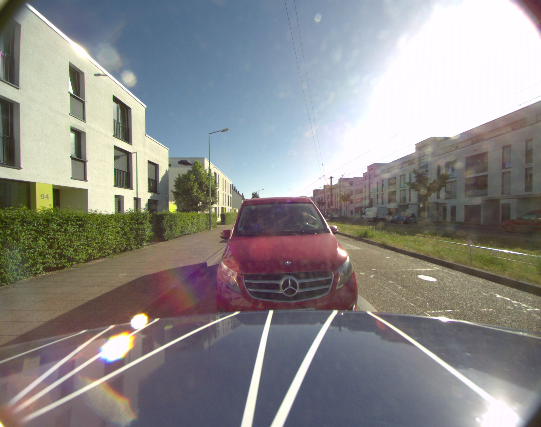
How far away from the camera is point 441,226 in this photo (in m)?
20.8

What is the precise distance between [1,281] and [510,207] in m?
34.6

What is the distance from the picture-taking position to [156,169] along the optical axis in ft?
49.6

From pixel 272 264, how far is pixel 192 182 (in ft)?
52.7

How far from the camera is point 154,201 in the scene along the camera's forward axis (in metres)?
14.9

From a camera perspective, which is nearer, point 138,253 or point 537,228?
point 138,253

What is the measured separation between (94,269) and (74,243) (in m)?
0.86

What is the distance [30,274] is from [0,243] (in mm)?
913

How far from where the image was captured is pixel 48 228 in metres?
4.44

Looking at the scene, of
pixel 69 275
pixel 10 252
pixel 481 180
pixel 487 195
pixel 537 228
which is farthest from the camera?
pixel 481 180

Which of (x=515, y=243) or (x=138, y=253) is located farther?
(x=515, y=243)

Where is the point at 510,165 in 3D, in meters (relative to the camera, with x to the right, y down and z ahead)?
(25.08, -5.25, 19.95)

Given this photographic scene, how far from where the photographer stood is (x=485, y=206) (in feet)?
64.6

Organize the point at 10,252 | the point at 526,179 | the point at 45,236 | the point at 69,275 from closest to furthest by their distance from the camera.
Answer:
the point at 10,252 → the point at 45,236 → the point at 69,275 → the point at 526,179

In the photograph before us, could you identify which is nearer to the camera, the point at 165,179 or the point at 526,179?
the point at 165,179

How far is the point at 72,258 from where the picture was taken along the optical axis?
505 centimetres

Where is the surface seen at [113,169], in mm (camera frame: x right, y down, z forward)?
(-9059, -2636, 10888)

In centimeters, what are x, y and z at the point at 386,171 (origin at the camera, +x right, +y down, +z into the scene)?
(2698, -1038, 4446)

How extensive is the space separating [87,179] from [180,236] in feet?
16.6

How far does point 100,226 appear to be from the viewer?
5813mm

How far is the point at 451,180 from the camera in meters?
26.3

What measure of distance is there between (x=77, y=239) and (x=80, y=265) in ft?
2.41

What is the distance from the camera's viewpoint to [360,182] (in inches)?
2300
